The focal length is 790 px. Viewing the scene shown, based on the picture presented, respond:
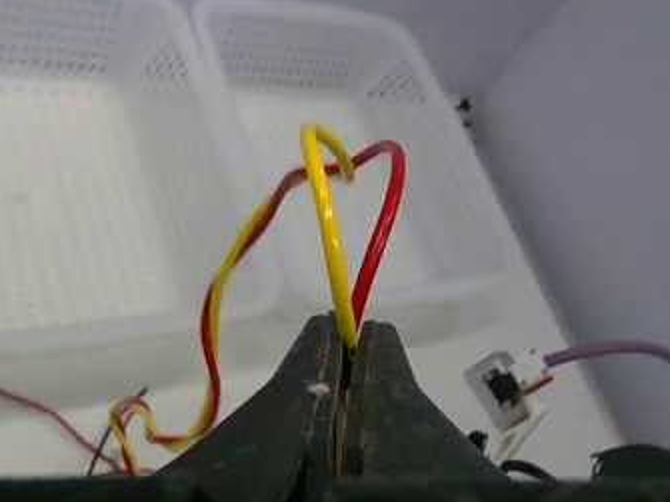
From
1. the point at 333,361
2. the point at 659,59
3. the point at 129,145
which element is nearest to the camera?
the point at 333,361

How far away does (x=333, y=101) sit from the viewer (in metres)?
0.918

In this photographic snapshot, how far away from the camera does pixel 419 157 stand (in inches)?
33.82

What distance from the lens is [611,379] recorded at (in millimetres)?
904

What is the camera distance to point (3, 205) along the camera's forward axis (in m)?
0.657

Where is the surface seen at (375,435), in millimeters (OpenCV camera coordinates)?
(5, 21, 89)

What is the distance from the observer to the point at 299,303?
2.108ft

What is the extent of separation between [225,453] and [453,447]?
0.081 ft

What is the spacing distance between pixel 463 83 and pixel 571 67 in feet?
0.501

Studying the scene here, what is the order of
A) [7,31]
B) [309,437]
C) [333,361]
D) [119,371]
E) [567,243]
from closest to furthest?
[309,437] < [333,361] < [119,371] < [7,31] < [567,243]

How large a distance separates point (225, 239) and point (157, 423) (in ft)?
0.513

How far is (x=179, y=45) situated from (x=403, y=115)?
0.891 ft

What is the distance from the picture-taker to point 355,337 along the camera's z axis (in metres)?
0.130

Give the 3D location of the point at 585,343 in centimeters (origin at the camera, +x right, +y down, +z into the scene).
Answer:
(30.4, 11.2, 93.4)

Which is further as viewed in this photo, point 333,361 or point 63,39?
point 63,39

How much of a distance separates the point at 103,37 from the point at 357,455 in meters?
0.727

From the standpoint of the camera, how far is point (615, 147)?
88.7 centimetres

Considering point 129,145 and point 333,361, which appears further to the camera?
point 129,145

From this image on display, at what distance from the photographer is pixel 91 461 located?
0.583 metres

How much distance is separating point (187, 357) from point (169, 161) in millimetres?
185

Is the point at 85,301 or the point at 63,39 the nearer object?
the point at 85,301

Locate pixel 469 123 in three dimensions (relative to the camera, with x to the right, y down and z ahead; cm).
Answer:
(18.3, -17.4, 105.3)

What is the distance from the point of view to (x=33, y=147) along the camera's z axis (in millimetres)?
700
